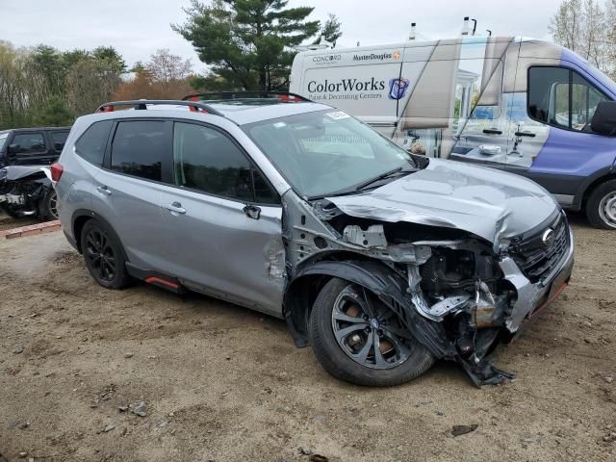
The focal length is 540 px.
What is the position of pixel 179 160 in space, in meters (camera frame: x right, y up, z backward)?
(-1.01, 0.56, -4.23)

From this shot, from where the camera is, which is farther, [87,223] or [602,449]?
[87,223]

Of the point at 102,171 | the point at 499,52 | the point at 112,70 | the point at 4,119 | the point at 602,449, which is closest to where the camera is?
the point at 602,449

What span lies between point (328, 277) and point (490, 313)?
981mm

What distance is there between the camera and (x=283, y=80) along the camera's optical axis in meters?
31.0

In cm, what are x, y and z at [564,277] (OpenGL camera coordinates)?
(168, -31, -352)

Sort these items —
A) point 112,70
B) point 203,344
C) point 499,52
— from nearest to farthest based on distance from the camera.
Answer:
1. point 203,344
2. point 499,52
3. point 112,70

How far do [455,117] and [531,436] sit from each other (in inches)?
204

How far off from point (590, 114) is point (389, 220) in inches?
182

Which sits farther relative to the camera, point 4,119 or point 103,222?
point 4,119

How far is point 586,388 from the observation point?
10.1ft

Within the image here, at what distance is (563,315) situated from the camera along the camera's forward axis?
4.03 meters

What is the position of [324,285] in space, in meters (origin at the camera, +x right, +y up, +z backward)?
(0.11, -0.34, -3.39)

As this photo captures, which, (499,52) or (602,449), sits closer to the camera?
(602,449)

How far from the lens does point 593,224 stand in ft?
21.7

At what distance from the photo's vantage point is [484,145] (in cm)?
700

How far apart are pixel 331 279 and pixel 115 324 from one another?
2192 millimetres

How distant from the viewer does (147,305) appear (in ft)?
16.0

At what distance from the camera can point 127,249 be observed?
475cm

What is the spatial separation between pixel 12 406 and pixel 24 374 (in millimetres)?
434

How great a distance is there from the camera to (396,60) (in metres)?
7.52

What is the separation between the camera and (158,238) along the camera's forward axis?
4336 millimetres

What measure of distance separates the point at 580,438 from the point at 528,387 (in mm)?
481
